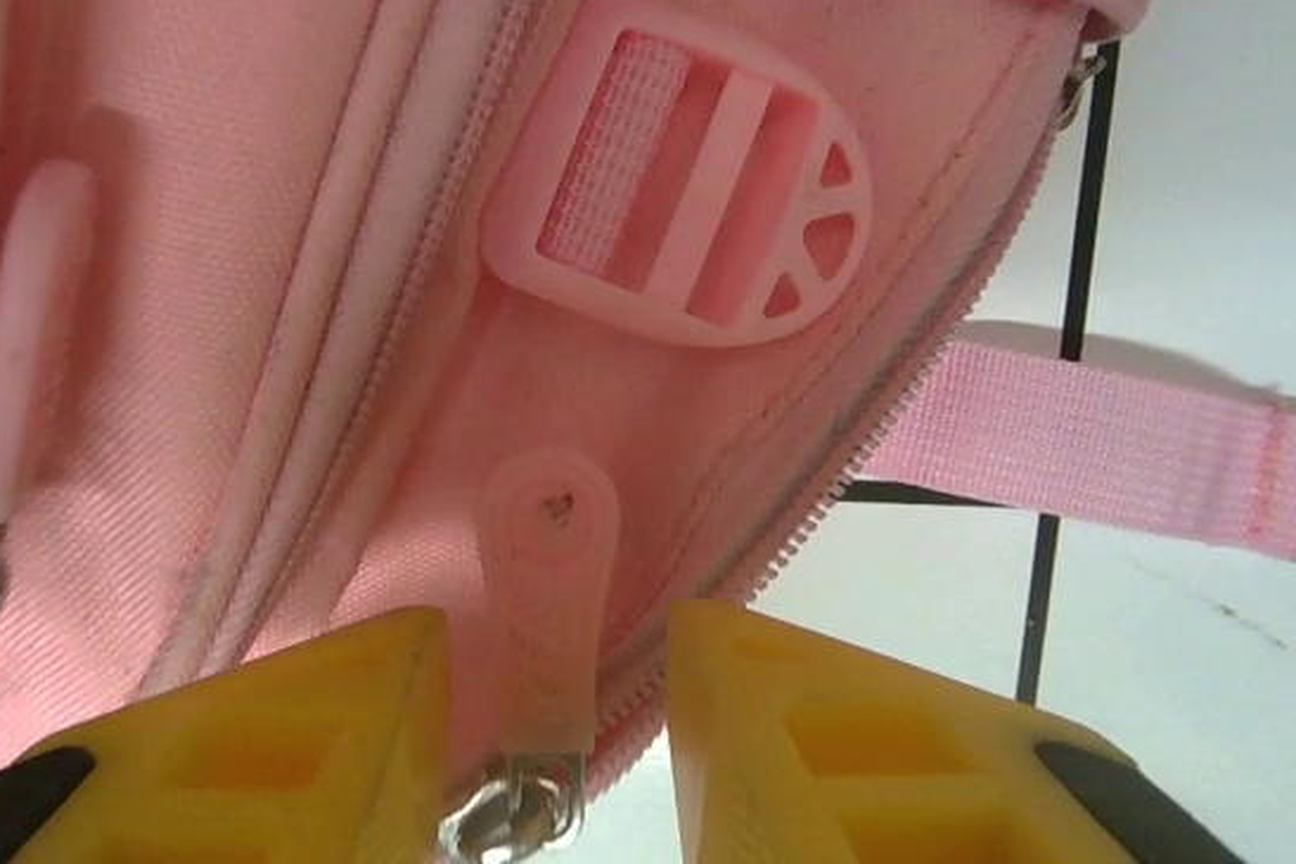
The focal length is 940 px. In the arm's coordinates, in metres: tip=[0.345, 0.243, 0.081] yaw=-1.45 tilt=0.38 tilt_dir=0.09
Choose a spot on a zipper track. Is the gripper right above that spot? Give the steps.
Zipper track: at (636, 720)
Where the gripper would land: (557, 650)
Error right in the image ≈ 0.009 m
Error up in the image ≈ -0.011 m
Image right, in the arm's axes = (cos(yaw), sin(yaw)) = (cos(-1.45), sin(-1.45)) = (0.121, -0.993)
Image up, in the arm's axes = (-sin(yaw), cos(yaw)) = (0.993, 0.121)
Move = error right · image right + error up · image up = 0.009 · (0.121, -0.993) + (-0.011) · (0.993, 0.121) = (-0.010, -0.010) m
Target = tip + move = (0.345, 0.243) + (-0.010, -0.010) = (0.335, 0.233) m
Length of the move = √((-0.010)² + (-0.010)²) = 0.014 m
Lined up (within 0.02 m)? 0.014 < 0.02, so yes
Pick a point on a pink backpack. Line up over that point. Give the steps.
Pink backpack: at (430, 119)
Where the gripper would land: (557, 650)
Error right in the image ≈ -0.011 m
Error up in the image ≈ 0.053 m
Image right, in the arm's axes = (cos(yaw), sin(yaw)) = (cos(-1.45), sin(-1.45)) = (0.121, -0.993)
Image up, in the arm's axes = (-sin(yaw), cos(yaw)) = (0.993, 0.121)
Move = error right · image right + error up · image up = -0.011 · (0.121, -0.993) + 0.053 · (0.993, 0.121) = (0.051, 0.017) m
Target = tip + move = (0.345, 0.243) + (0.051, 0.017) = (0.396, 0.260) m
Length of the move = √(0.051² + 0.017²) = 0.054 m
Already lined up (within 0.02 m)? 0.054 ≥ 0.02, so no
